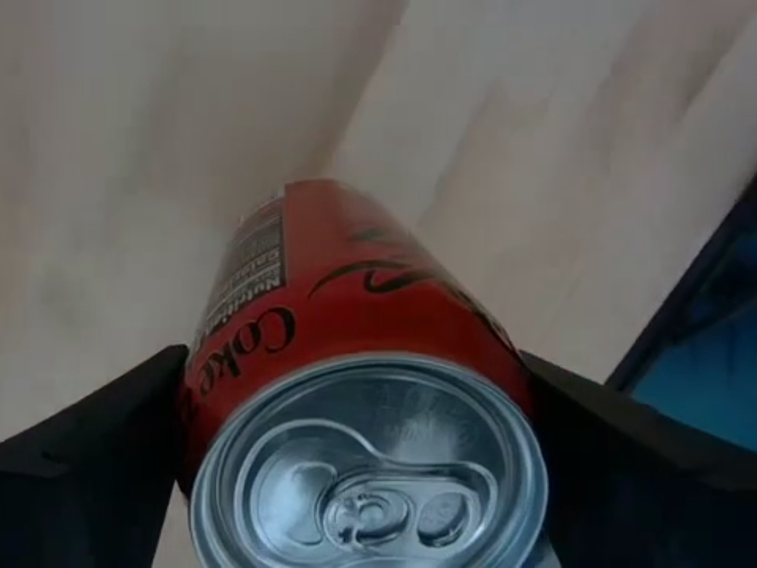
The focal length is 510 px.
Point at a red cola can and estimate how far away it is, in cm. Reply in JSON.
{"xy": [361, 464], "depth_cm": 7.7}
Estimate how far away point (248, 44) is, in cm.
18.7
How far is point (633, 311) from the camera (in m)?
0.269
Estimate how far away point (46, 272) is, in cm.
20.5
